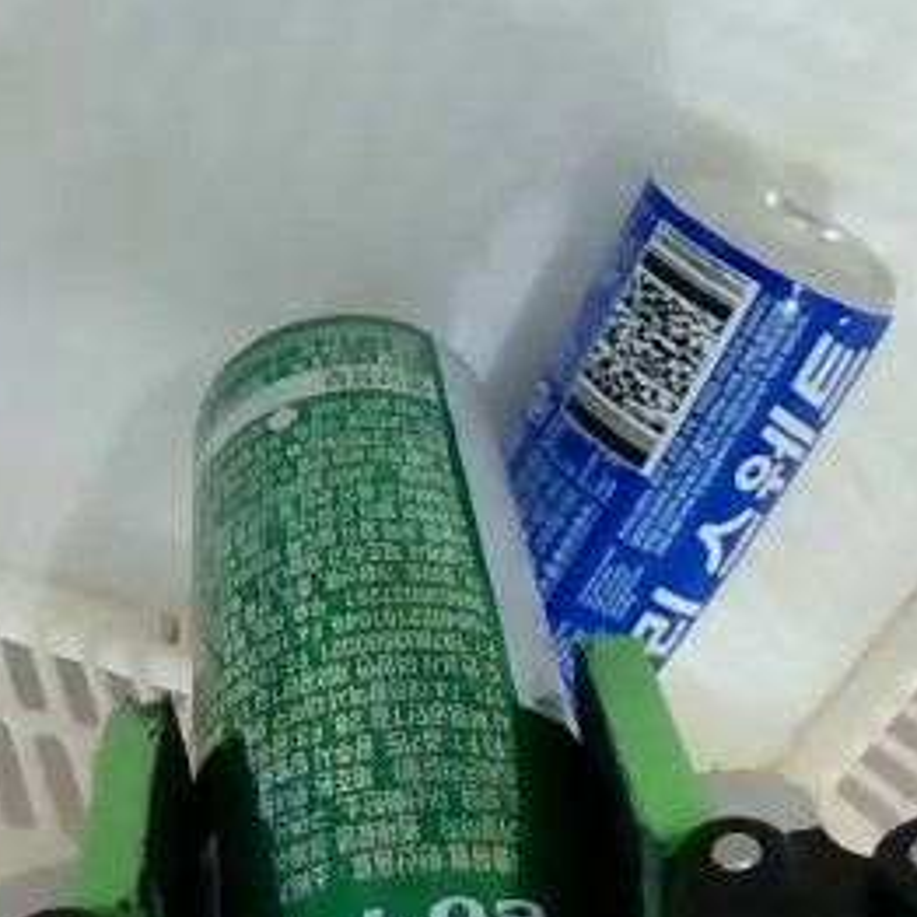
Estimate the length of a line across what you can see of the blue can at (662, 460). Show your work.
Actual size ≈ 4.9 cm
Edge pixels: (538, 395), (767, 516)
Size in pixels = √((767 - 538)² + (516 - 395)²) = 259 px
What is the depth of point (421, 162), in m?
0.239
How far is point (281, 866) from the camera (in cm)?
11.9
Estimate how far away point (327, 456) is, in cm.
17.0
